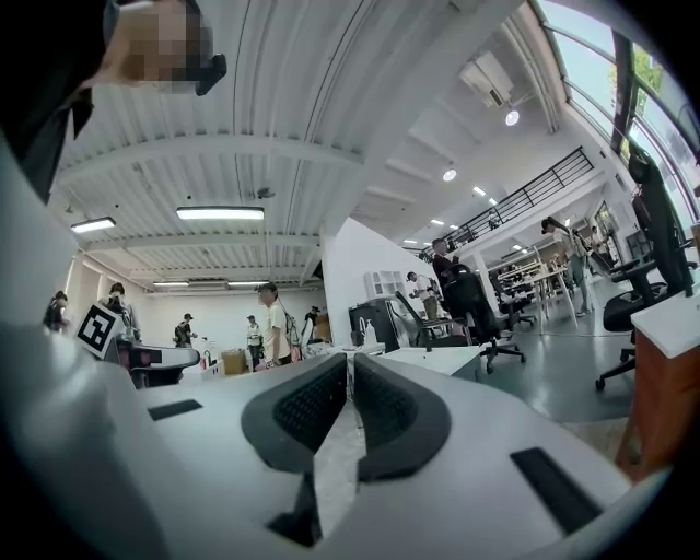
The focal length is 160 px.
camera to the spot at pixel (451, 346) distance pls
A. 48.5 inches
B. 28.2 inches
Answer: A
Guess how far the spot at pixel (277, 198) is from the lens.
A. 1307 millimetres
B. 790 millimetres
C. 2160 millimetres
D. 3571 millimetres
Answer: C
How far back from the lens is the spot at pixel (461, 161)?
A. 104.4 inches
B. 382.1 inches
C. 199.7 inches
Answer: C
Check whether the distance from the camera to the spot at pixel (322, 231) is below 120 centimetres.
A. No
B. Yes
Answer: A
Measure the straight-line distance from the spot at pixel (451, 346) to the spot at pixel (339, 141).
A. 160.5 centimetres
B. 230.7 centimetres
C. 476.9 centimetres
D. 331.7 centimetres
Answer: B
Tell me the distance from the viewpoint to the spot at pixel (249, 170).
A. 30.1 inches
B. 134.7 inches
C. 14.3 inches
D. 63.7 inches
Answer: D
